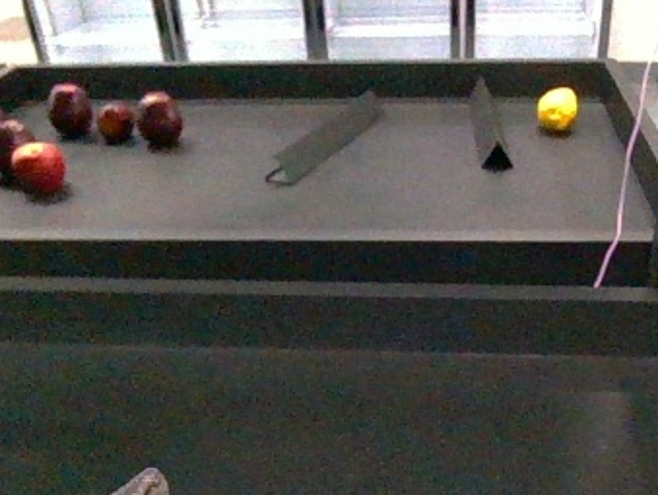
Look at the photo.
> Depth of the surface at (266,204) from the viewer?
1.15 meters
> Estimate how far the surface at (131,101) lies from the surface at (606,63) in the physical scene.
0.94 meters
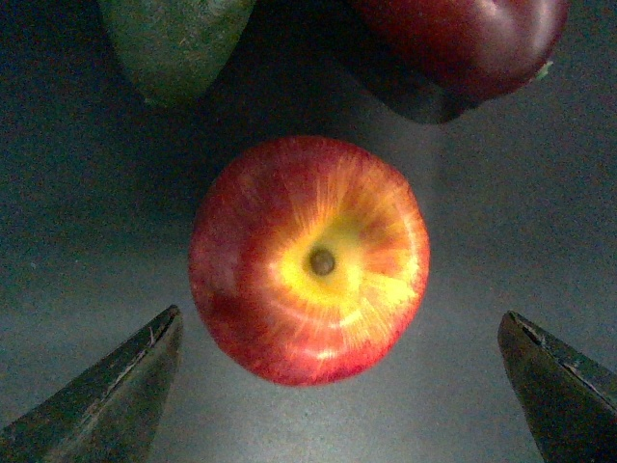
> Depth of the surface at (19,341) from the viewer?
0.15 meters
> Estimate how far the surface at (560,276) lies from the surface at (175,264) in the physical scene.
0.19 meters
